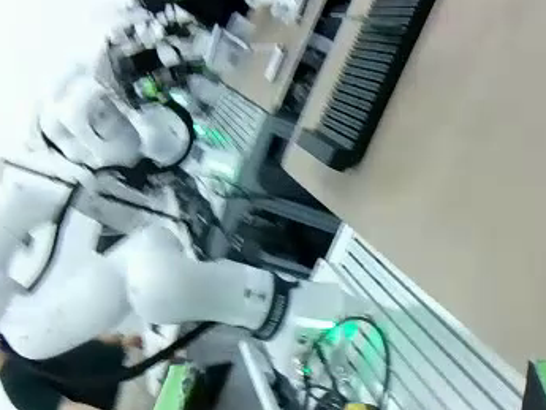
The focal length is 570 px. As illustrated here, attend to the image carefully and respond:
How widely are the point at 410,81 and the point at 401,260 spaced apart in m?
0.276

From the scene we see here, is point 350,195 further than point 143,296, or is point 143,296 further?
point 143,296

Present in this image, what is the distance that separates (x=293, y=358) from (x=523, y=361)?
61.1 centimetres

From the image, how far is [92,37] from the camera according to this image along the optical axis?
4938mm

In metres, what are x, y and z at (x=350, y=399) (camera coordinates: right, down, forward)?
(0.128, 0.335, 0.934)

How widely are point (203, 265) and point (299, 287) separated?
0.606 ft

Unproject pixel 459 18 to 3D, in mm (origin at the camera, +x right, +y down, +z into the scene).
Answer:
(248, -255, 715)

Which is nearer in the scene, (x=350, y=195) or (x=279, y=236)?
(x=350, y=195)

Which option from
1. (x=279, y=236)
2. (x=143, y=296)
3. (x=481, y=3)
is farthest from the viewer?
(x=279, y=236)

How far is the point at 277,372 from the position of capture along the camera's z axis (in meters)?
1.135

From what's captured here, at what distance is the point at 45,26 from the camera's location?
15.572 ft

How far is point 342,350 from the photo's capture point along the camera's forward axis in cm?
98.6

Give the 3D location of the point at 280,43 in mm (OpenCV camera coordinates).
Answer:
(21, -612, 2110)

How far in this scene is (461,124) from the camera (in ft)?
2.103

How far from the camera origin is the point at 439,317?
31.38 inches

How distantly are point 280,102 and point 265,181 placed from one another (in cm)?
32.1

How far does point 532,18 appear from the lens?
1.880 ft

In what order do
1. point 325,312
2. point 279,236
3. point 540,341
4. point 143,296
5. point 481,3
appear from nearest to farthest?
point 540,341
point 481,3
point 143,296
point 325,312
point 279,236

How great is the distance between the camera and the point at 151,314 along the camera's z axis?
0.933 metres

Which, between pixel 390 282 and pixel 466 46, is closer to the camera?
pixel 466 46

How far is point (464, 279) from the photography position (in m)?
0.554

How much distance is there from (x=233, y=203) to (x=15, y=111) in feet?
12.301

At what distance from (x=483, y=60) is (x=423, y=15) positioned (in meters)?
0.198
